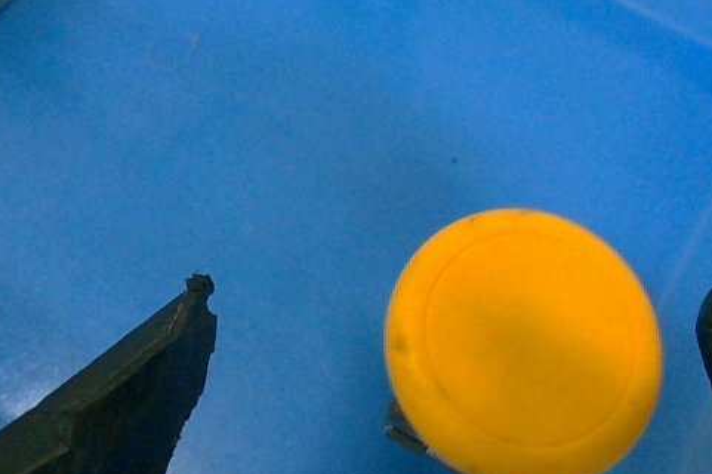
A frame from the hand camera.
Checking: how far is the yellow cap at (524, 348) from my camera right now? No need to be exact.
about 3 in
